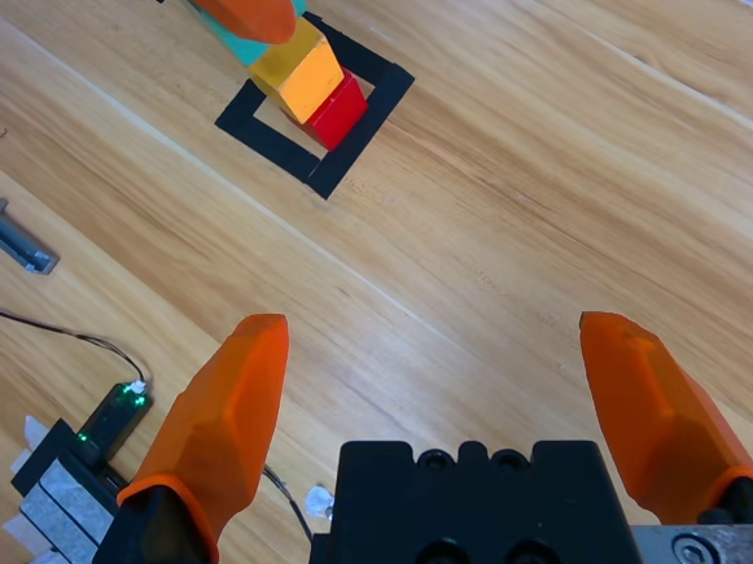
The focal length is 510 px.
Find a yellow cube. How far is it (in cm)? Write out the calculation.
Position in the image: (298, 71)
Opposite edges: (274, 98), (328, 44)
Size in pixels = √((328 − 274)² + (98 − 44)²) = 76 px
Actual size ≈ 4.1 cm
Distance from the camera = focal length × actual size / size in pixels = 510 × 4.1 / 76 = 27.5 cm
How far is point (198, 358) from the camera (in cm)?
34.0
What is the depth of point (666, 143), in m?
0.317
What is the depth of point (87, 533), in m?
0.316
